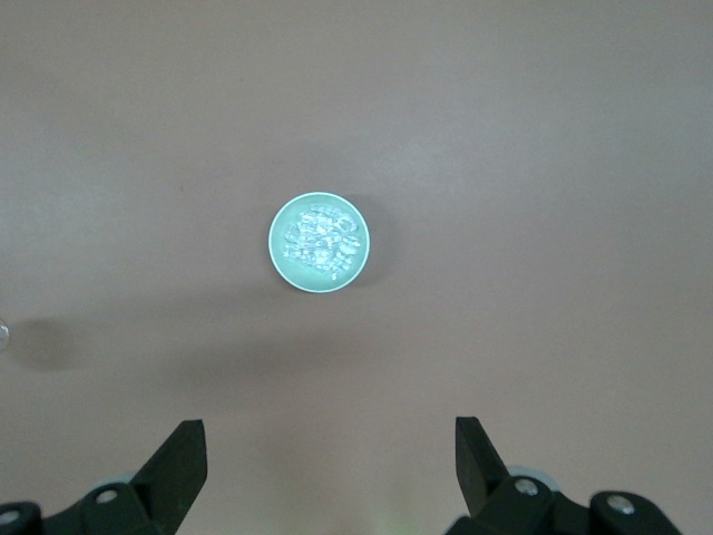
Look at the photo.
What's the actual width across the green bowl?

approximately 137 mm

